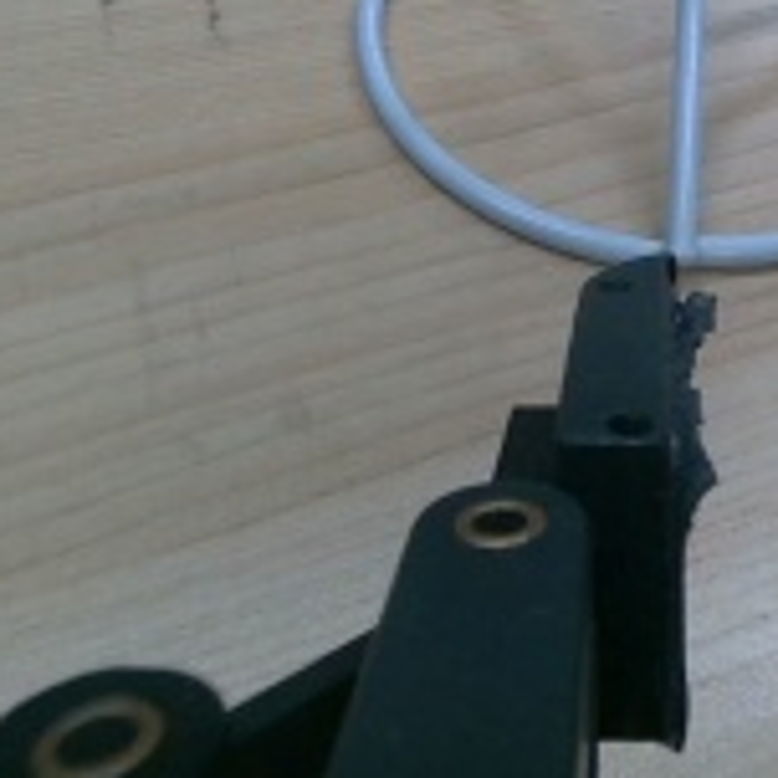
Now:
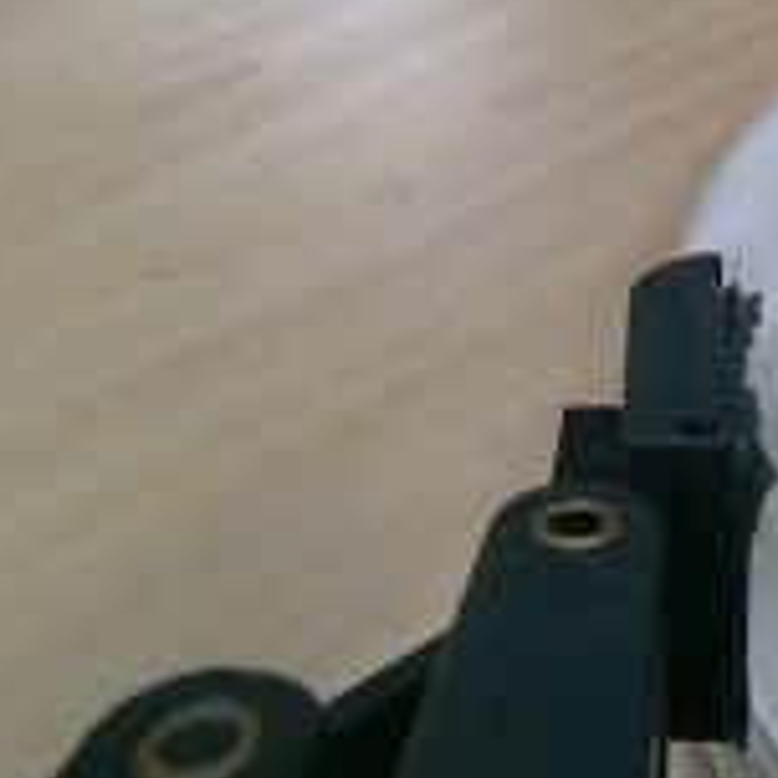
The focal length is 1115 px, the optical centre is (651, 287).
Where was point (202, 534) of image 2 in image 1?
out of view
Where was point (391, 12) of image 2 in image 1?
out of view
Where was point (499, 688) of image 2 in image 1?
on the gripper
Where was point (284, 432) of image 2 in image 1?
out of view
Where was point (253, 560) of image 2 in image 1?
out of view
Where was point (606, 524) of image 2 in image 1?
on the gripper
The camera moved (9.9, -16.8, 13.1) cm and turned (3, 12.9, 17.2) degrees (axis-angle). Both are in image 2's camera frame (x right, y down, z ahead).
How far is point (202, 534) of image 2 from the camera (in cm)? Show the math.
Same point in image 1: out of view, so can't triangulate
Estimated depth ≈ 19.7 cm
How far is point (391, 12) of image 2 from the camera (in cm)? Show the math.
Same point in image 1: out of view, so can't triangulate
Estimated depth ≈ 30.2 cm
